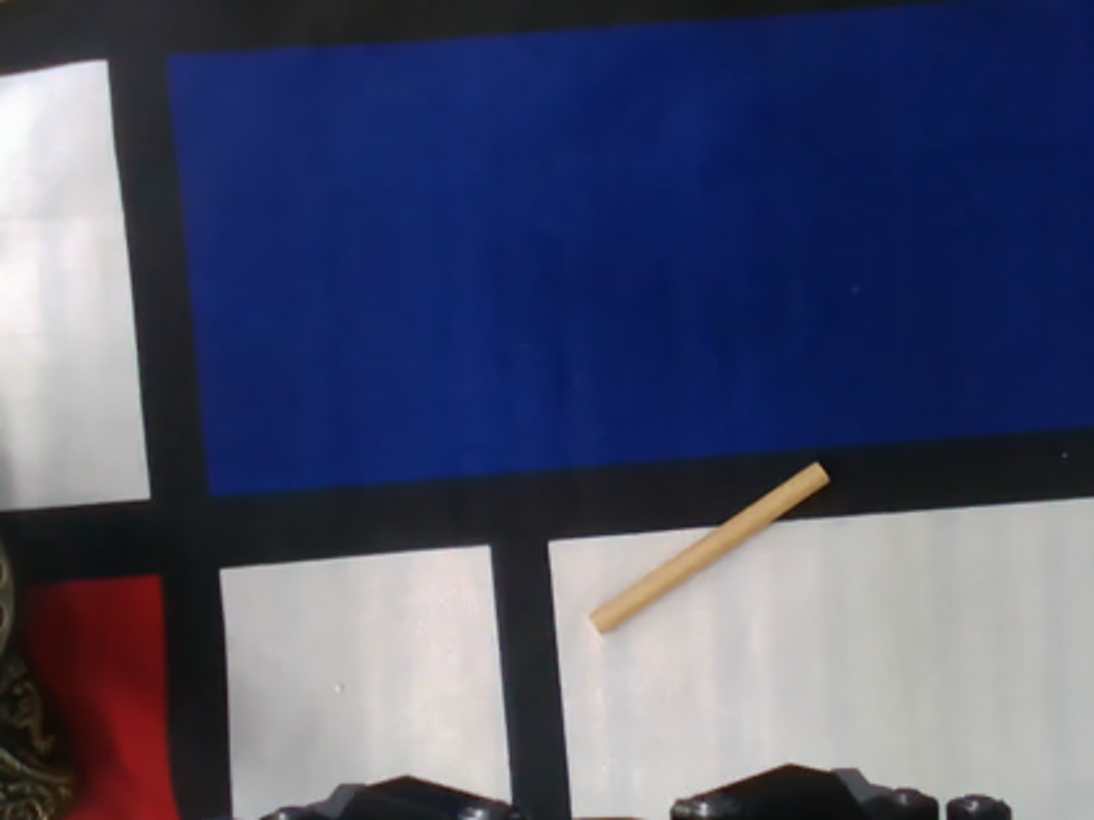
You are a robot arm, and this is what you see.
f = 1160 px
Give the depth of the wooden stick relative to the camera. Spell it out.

forty-two centimetres

